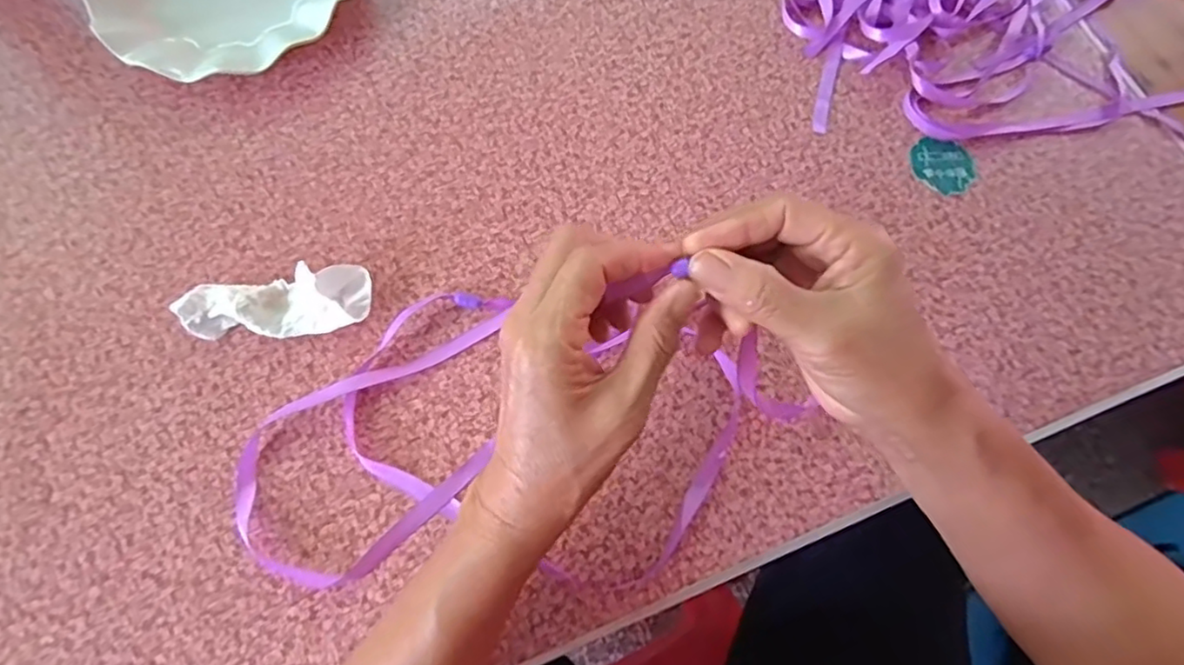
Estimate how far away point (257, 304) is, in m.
0.368
